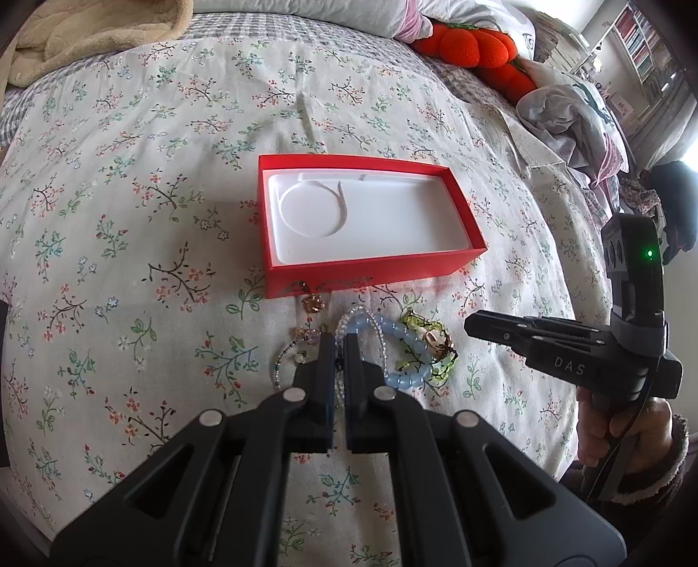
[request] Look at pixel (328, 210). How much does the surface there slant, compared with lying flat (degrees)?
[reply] 3°
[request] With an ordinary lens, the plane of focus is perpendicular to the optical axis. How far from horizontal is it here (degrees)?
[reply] 27°
